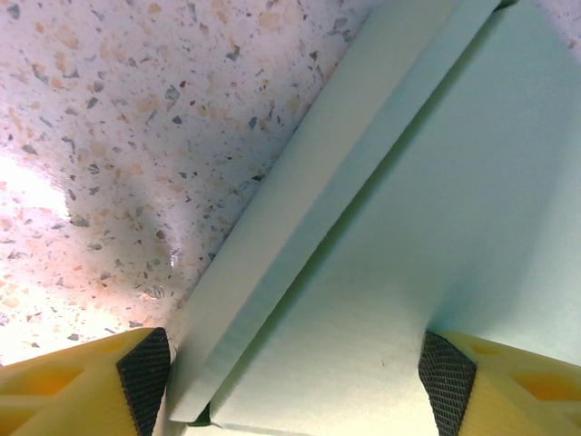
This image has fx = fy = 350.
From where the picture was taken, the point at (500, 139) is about 7.5 cm away.
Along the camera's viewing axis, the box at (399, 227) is 7.5 cm out.
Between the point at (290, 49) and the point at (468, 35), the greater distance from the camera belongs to the point at (290, 49).
